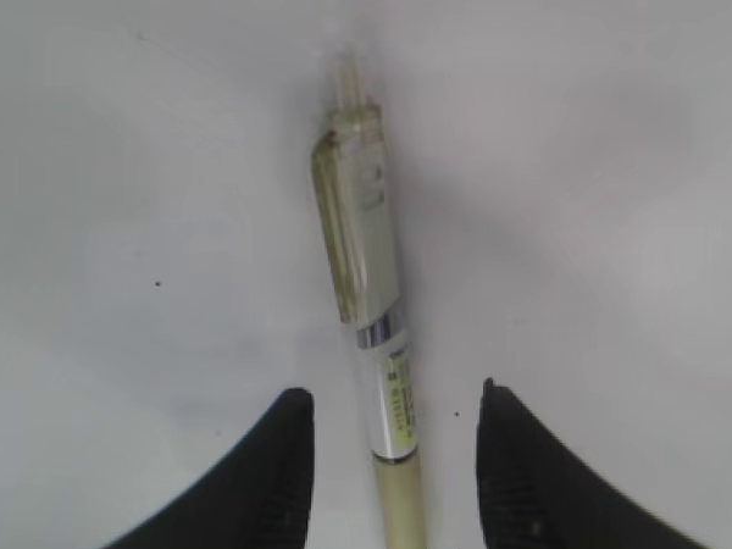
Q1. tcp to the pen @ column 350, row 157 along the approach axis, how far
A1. 2 cm.

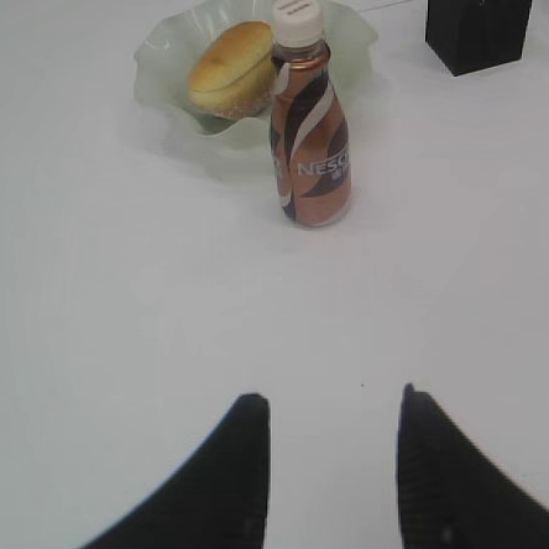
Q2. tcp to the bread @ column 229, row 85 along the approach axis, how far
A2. 44 cm.

